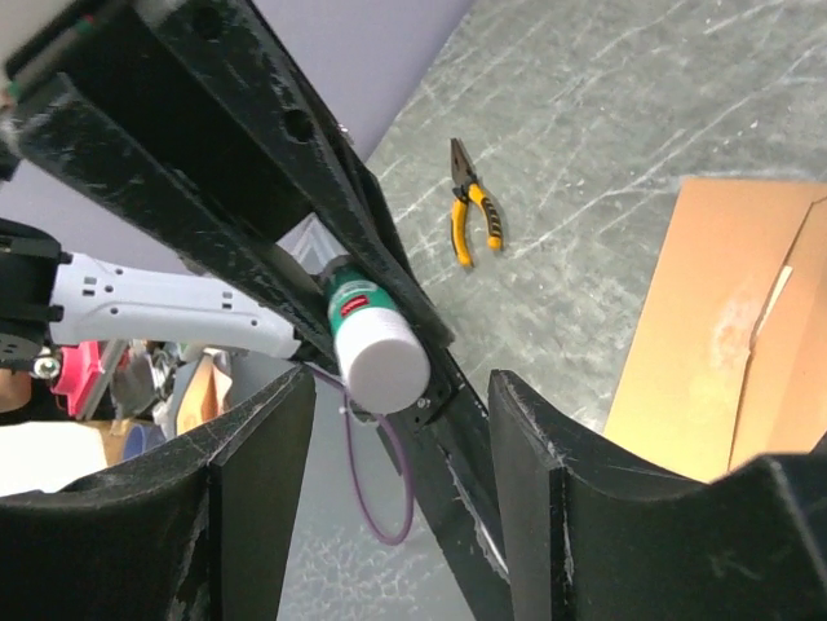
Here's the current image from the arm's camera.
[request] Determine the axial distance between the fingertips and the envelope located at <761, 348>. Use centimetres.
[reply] ~14.4 cm.
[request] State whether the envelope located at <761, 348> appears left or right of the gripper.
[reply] Right.
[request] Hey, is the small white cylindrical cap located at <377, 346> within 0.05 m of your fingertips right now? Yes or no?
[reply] Yes.
